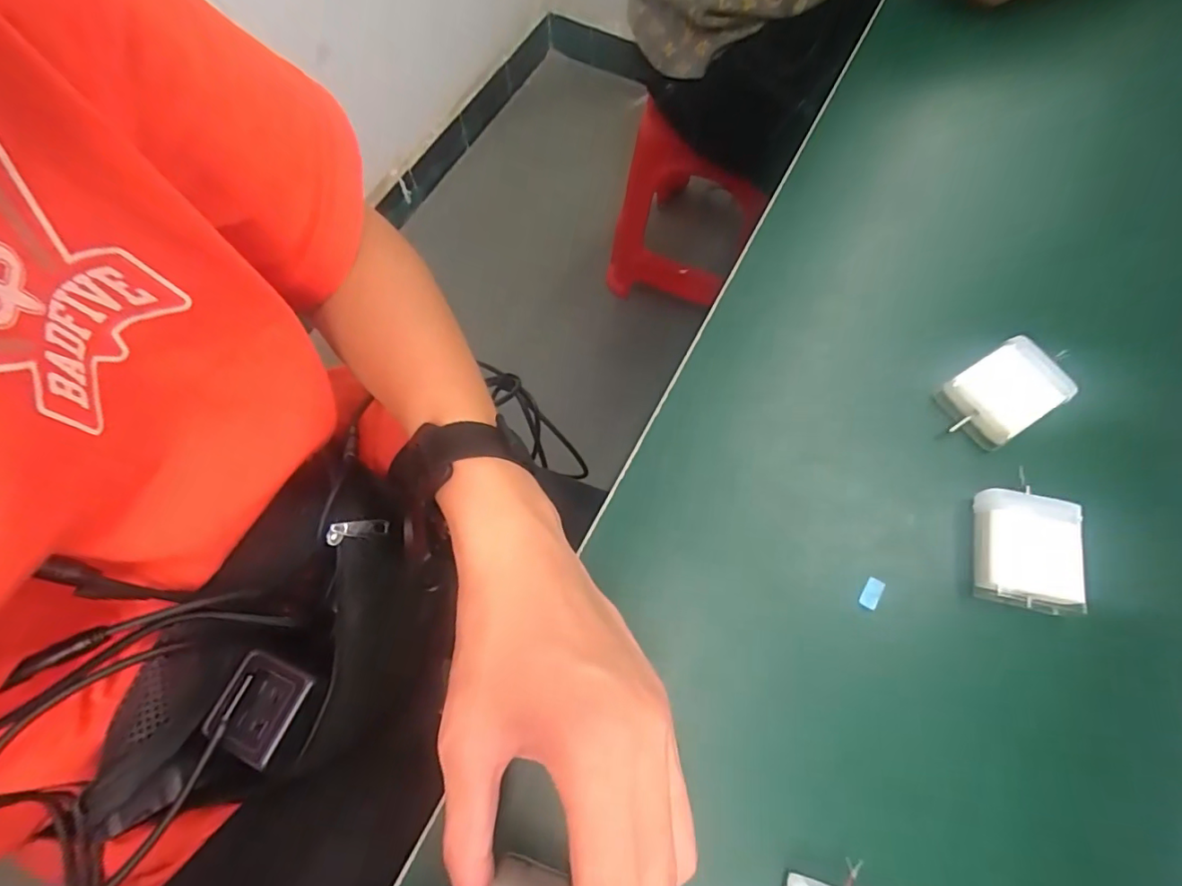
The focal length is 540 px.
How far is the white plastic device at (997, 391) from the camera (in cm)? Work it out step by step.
Endpoints: (948, 432), (1053, 360)
Real size ≈ 6.7 cm
Apparent size = √((1053 - 948)² + (432 - 360)²) = 127 px
Distance from the camera = focal length × real size / apparent size = 540 × 6.7 / 127 = 28.5 cm
